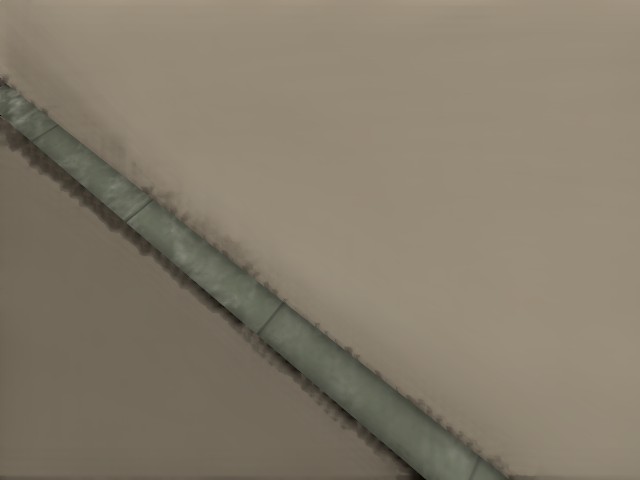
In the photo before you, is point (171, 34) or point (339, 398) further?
point (339, 398)

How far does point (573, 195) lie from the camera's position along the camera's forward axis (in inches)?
2.47

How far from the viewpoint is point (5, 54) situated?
0.437 metres

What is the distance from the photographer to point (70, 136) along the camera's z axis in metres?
0.785

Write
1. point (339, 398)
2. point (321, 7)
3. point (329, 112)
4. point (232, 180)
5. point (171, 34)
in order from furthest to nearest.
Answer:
point (339, 398), point (232, 180), point (171, 34), point (329, 112), point (321, 7)

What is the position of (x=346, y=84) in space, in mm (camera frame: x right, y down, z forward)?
(7, -43, 79)

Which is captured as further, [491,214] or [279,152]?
[279,152]

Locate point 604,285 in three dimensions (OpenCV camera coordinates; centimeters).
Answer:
(7.5, 1.2, 7.5)

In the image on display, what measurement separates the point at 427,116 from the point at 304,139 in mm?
52

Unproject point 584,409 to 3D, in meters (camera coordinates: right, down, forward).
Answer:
(0.122, 0.078, 0.131)

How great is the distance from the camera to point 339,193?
0.124 meters

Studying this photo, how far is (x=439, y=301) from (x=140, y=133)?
11.66 inches

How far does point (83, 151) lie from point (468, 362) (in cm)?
98.4

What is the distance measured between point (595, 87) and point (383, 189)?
0.061 metres

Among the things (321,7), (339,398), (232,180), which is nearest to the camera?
(321,7)

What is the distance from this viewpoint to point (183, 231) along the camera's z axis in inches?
25.67

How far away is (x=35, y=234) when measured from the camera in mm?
71

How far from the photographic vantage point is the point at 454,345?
173 mm

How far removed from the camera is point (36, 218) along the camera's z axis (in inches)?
3.36

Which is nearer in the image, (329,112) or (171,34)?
(329,112)

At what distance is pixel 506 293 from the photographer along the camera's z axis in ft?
0.339

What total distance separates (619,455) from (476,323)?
4.12 inches

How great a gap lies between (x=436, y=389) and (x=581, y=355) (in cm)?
22.5
